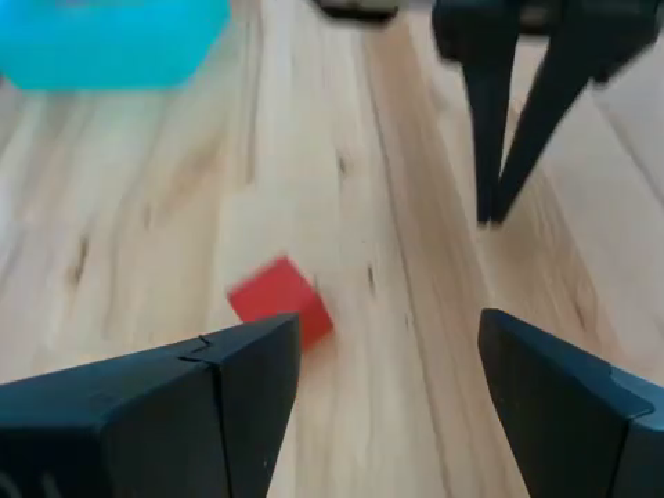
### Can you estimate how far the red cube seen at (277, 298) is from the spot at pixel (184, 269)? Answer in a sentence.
The actual distance between the spot at pixel (184, 269) and the red cube seen at (277, 298) is close to 8 centimetres.

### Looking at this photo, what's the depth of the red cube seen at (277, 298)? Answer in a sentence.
The camera's distance to the red cube seen at (277, 298) comes out to 18 centimetres.

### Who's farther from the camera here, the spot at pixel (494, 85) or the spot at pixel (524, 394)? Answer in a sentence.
Given the spot at pixel (494, 85) and the spot at pixel (524, 394), the farther one from the lens is the spot at pixel (494, 85).

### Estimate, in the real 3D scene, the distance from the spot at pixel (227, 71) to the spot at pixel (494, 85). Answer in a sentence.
The 3D distance between the spot at pixel (227, 71) and the spot at pixel (494, 85) comes to 24 centimetres.

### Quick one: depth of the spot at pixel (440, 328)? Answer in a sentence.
The z-distance from the camera to the spot at pixel (440, 328) is 19 centimetres.

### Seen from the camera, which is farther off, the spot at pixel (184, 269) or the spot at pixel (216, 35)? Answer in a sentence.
Comparing the spot at pixel (216, 35) and the spot at pixel (184, 269), the more distant object is the spot at pixel (216, 35).

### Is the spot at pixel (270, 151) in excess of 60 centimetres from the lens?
nope

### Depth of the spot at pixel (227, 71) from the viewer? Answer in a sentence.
The distance from the camera to the spot at pixel (227, 71) is 34 centimetres.

